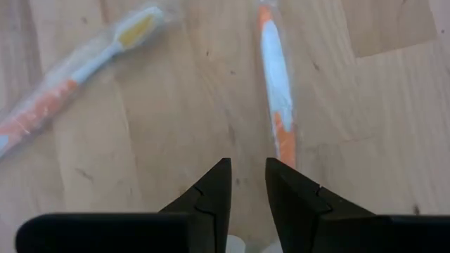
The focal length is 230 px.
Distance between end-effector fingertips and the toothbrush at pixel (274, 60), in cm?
6.6 centimetres
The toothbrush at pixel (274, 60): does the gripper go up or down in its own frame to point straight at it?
up
